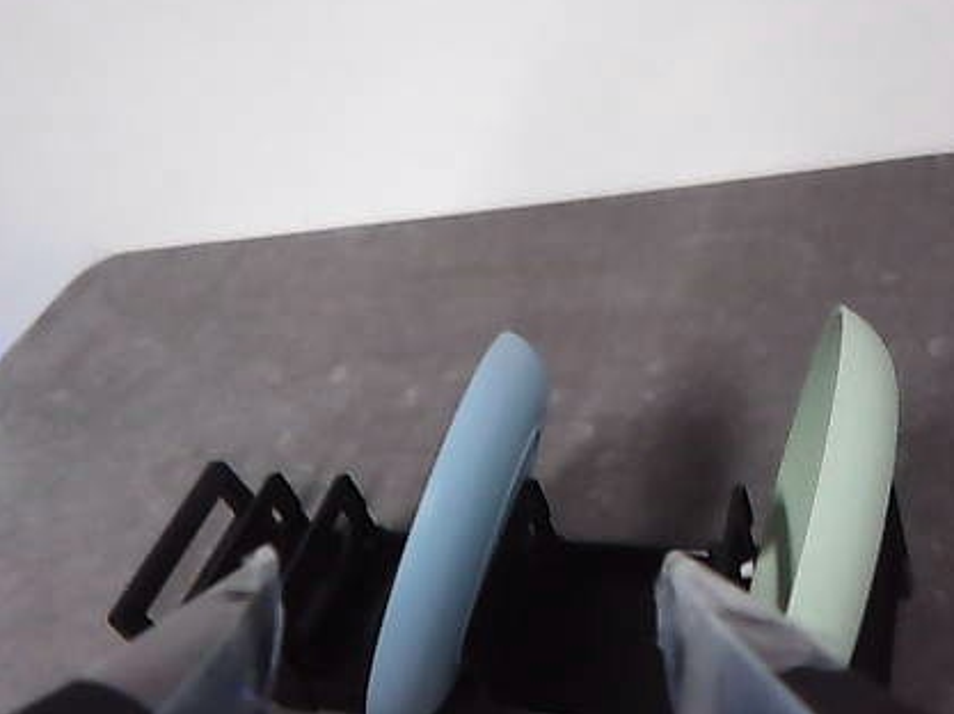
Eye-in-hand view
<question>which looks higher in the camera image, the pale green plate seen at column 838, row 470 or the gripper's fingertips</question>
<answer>The pale green plate seen at column 838, row 470.</answer>
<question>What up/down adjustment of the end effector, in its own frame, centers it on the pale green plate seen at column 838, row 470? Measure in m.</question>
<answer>0.073 m down.</answer>
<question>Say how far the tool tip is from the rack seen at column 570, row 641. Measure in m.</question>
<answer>0.424 m.</answer>
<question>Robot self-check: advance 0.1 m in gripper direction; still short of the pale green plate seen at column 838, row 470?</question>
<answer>Yes.</answer>
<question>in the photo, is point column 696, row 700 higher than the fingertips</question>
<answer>No.</answer>
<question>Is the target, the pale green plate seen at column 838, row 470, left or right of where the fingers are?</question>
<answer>Right.</answer>
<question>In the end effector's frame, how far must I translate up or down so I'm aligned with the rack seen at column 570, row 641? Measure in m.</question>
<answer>0.248 m down.</answer>
